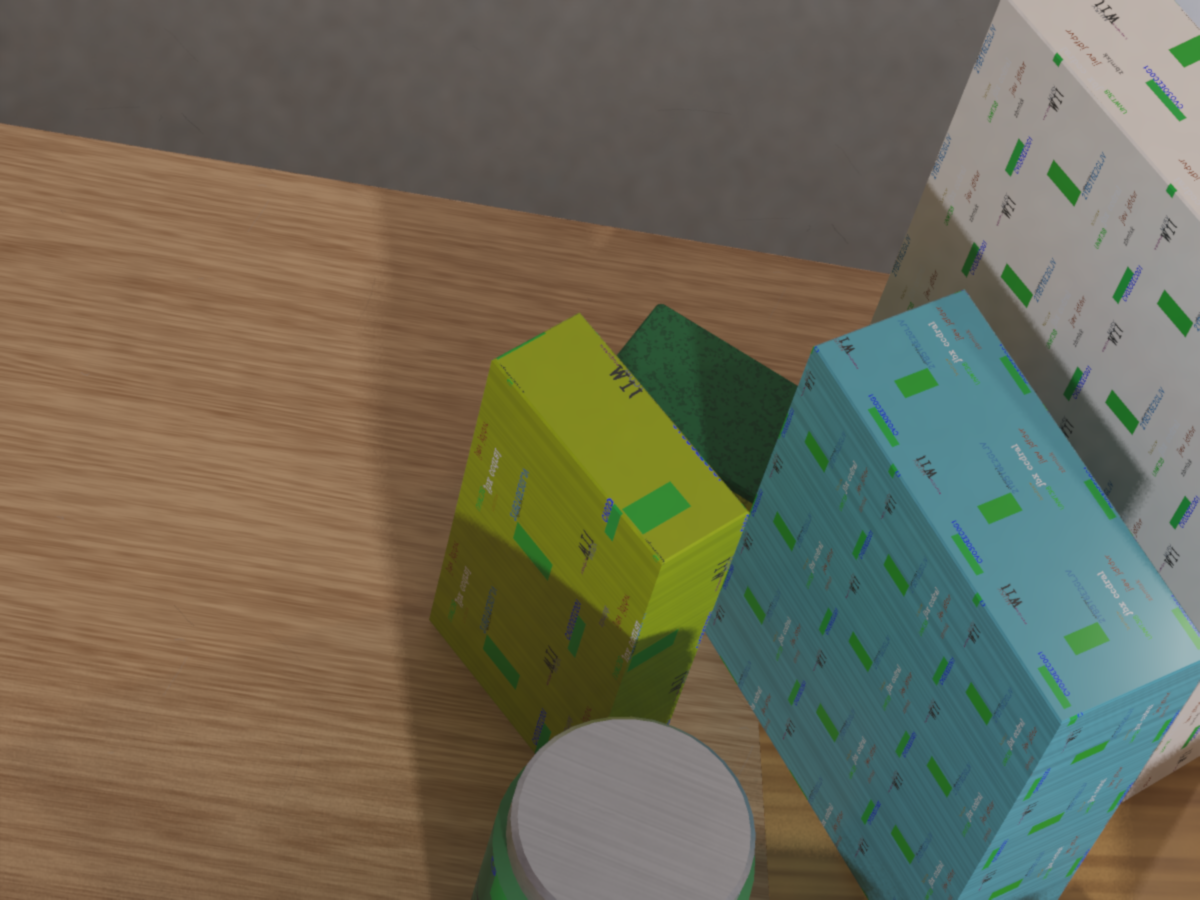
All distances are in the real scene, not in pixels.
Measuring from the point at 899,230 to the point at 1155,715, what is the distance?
0.715 metres

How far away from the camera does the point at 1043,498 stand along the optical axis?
1125mm

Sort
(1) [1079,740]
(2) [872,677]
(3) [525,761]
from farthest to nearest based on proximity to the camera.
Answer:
(3) [525,761], (2) [872,677], (1) [1079,740]

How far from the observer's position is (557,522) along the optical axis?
45.64 inches

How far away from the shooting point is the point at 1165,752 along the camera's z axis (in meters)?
1.274

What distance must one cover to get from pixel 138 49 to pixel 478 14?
0.603 ft

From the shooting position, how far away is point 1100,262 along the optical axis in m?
1.160

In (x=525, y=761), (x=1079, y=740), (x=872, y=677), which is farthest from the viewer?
(x=525, y=761)

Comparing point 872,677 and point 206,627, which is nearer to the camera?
point 872,677

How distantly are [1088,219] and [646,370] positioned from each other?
0.235 meters

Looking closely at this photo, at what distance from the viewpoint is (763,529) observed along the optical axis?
1229 millimetres

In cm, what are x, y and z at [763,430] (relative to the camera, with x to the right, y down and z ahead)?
(6.4, -0.8, 132.3)

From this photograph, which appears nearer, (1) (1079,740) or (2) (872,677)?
(1) (1079,740)

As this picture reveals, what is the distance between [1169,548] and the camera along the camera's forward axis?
1.197 m

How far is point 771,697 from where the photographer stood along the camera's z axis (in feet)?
4.178

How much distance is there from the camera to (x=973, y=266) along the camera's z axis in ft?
4.029

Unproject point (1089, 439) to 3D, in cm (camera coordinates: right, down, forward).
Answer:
(17.6, -0.4, 121.1)

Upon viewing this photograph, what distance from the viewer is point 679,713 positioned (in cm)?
128.9

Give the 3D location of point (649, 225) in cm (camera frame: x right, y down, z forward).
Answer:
(2.7, -12.2, 182.5)

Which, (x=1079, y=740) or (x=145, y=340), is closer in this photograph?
(x=1079, y=740)

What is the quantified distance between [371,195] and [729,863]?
413mm

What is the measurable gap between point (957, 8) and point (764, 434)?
0.411 metres

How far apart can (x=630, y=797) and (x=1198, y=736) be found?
290 millimetres
